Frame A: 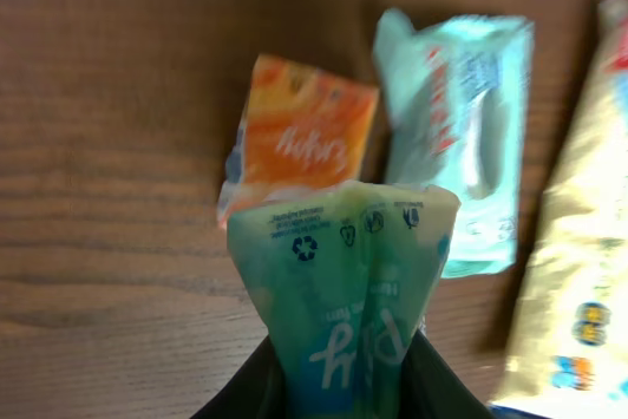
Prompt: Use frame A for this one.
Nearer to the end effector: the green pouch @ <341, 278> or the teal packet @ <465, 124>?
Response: The green pouch.

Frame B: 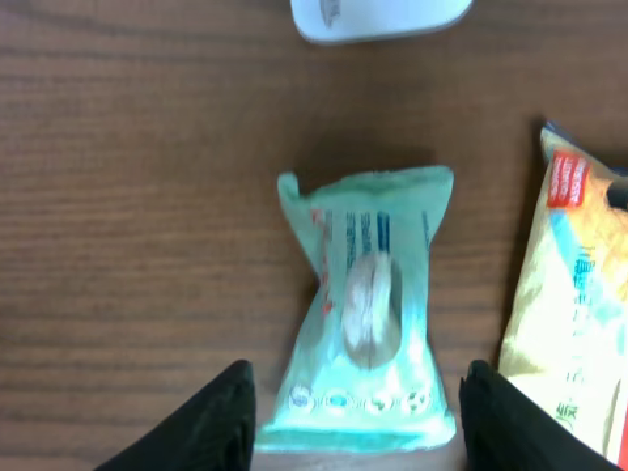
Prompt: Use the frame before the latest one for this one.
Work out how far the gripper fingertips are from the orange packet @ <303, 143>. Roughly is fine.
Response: 83 millimeters.

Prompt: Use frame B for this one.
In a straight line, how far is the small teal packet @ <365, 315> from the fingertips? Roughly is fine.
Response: 64 millimeters.

